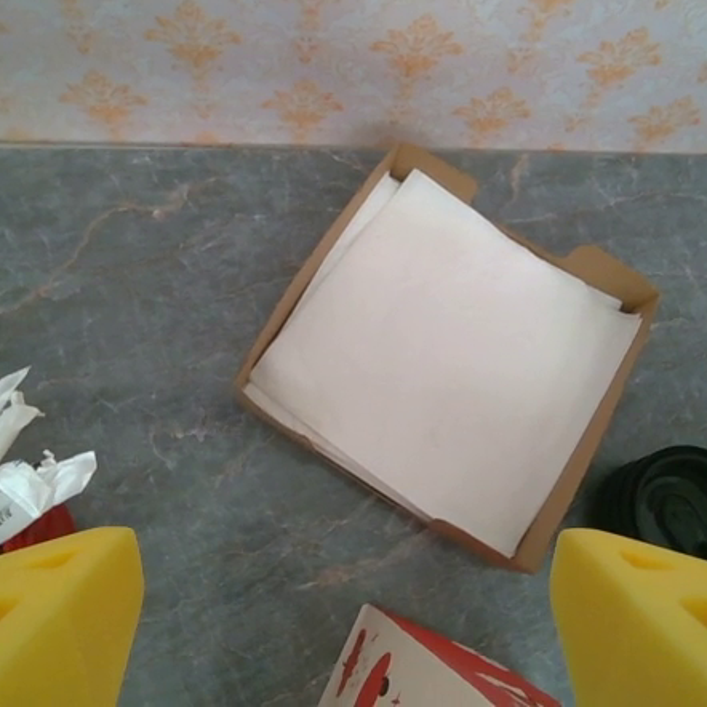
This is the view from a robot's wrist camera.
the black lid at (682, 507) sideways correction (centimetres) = right by 20.9
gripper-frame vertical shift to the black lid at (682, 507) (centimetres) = down by 20.0
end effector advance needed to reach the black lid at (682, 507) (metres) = 0.234
